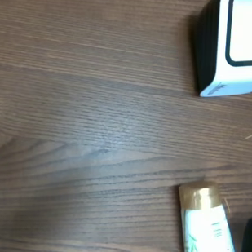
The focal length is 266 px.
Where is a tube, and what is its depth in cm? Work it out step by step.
Position in the image: (210, 236)
Endpoints: (182, 237), (230, 231)
Apparent size = sqrt((230 - 182)^2 + (237 - 231)^2) = 48 px
True size ≈ 5.8 cm
Depth = focal length * true size / apparent size = 266 * 5.8 / 48 = 32.1 cm
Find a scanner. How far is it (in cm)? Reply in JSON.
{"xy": [242, 42], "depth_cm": 30.8}
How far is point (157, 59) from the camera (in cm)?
37.0
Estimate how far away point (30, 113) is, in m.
0.34
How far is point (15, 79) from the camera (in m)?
0.34
